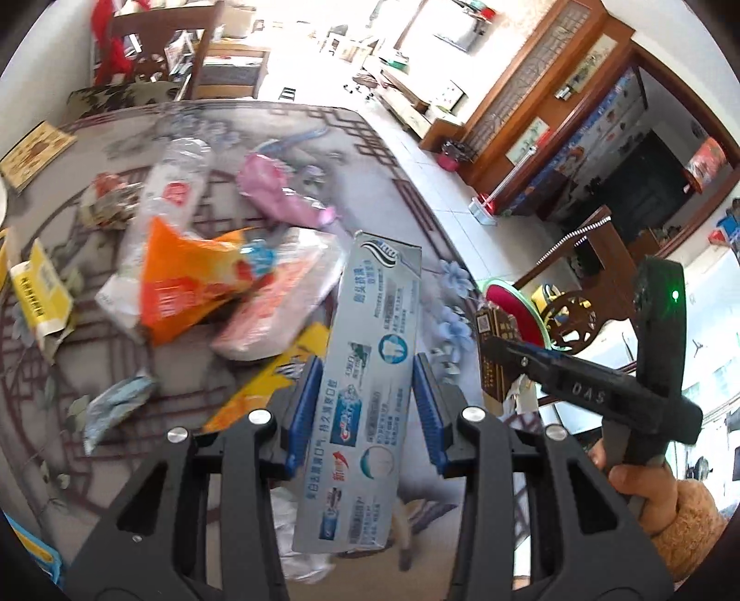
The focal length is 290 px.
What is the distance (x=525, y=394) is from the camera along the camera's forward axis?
0.19m

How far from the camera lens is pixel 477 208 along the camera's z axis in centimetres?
212.0

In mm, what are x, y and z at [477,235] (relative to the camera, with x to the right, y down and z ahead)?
(821, -414, 2006)

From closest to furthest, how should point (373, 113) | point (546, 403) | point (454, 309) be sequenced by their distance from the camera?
point (454, 309) < point (546, 403) < point (373, 113)

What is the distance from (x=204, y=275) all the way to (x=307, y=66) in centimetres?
395.3

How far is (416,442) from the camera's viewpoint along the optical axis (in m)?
0.26

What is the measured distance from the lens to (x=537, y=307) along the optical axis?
1.88m

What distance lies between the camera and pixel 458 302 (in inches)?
15.17

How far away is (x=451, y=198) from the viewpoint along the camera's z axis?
214.2 centimetres

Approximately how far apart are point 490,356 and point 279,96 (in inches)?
100.80

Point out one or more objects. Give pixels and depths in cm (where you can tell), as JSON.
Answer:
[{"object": "long pale blue toothpaste box", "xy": [370, 370], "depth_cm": 10.7}, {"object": "yellow carton", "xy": [36, 287]}, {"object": "orange bag", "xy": [184, 282], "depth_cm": 17.7}]

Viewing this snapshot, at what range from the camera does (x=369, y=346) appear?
0.364ft

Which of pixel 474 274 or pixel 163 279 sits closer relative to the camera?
pixel 163 279

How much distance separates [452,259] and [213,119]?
492mm

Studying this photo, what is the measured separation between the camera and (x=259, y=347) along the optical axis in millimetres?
190

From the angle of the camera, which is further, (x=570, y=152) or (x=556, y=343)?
(x=570, y=152)

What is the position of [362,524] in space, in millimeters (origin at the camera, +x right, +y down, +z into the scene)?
(-2, 86, 79)

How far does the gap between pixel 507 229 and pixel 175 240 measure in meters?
2.59
